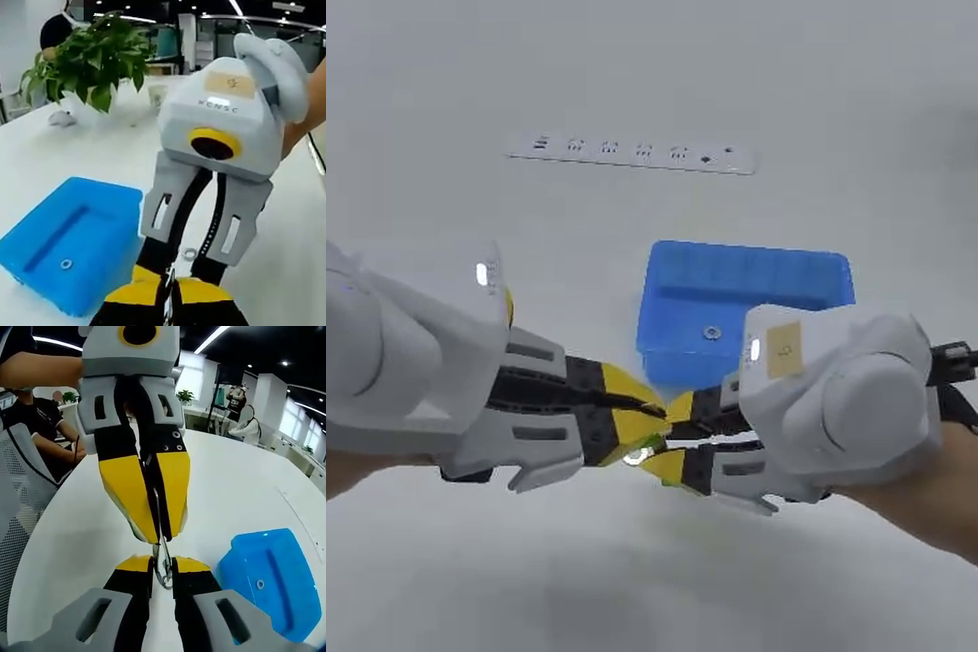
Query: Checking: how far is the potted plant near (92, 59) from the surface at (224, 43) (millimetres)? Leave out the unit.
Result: 6052
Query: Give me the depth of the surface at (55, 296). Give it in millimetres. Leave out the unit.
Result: 146
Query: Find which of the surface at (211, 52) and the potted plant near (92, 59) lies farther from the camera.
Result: surface at (211, 52)
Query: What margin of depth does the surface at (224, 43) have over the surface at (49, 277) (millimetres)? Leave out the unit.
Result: 5177
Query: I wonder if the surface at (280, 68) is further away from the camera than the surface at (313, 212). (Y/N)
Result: N
